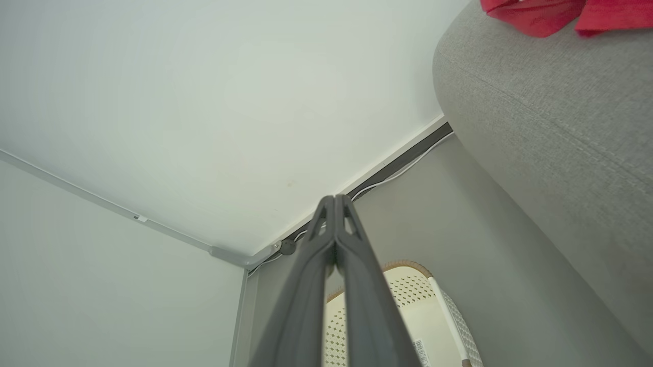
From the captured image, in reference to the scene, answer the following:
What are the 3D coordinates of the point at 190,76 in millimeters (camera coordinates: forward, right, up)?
(501, -271, 212)

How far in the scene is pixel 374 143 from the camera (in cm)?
64.5

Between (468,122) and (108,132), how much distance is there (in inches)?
28.05

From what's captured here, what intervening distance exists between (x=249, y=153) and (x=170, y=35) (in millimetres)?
281

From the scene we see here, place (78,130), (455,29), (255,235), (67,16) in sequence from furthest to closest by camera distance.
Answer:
(255,235) > (78,130) > (67,16) > (455,29)

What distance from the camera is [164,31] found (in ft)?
1.459

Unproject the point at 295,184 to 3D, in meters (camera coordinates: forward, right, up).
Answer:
(0.709, -0.085, -0.006)

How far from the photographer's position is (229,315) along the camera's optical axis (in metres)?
0.746

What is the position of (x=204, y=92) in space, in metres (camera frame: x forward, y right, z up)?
(0.525, -0.253, 0.188)

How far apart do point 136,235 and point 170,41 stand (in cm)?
52.4

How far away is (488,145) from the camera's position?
282 mm

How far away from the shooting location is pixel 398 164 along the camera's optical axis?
0.678 metres

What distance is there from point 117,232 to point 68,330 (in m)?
0.243

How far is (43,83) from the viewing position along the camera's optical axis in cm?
47.5

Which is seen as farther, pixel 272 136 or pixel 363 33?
pixel 272 136

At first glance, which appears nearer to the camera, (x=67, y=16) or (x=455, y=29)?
(x=455, y=29)

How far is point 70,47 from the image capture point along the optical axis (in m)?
0.442

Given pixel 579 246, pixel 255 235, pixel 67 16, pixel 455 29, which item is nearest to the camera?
pixel 579 246

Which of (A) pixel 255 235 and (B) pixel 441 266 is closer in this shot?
(B) pixel 441 266

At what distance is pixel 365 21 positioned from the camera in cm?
46.7

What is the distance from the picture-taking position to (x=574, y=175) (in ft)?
0.568

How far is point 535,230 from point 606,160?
12.15 inches

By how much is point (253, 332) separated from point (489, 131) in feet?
2.718
